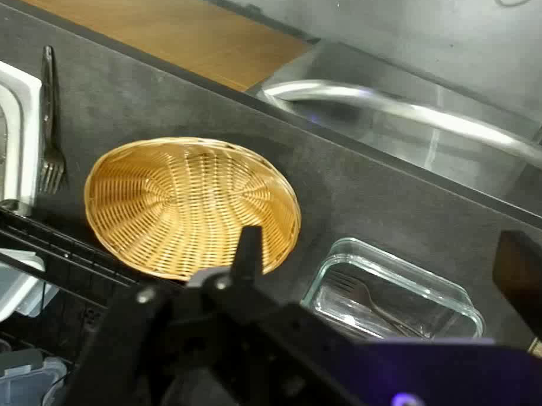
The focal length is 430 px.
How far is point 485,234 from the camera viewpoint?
0.430m

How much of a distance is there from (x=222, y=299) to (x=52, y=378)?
0.591 m

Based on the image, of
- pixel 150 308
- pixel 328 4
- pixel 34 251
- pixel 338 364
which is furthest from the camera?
pixel 328 4

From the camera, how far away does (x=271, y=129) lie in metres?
0.443

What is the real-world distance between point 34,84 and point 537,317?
0.516 meters

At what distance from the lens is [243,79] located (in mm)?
486

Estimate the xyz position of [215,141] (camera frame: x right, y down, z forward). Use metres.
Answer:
(-0.050, -0.056, 0.398)

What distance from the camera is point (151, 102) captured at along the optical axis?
463mm

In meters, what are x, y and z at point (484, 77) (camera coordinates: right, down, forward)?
(0.611, -0.362, 1.202)

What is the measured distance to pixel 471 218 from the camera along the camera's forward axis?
426mm

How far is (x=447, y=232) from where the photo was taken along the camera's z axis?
0.440 meters

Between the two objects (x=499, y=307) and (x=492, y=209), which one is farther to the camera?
(x=499, y=307)

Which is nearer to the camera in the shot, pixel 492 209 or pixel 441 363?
pixel 441 363

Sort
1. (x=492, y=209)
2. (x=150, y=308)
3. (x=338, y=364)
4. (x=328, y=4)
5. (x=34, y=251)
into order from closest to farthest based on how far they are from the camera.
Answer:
(x=338, y=364), (x=150, y=308), (x=492, y=209), (x=34, y=251), (x=328, y=4)

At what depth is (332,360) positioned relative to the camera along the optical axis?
8.0 centimetres

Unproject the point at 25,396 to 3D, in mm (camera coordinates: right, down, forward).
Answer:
(-312, 248, 580)

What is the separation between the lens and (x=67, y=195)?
0.538m

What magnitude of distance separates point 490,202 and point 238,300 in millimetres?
390

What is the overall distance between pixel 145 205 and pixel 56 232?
0.106 metres

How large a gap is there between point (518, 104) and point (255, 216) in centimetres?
108.0

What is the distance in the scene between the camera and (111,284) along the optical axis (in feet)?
1.676

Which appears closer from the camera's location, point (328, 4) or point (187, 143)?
point (187, 143)

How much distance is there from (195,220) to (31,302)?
0.236 m
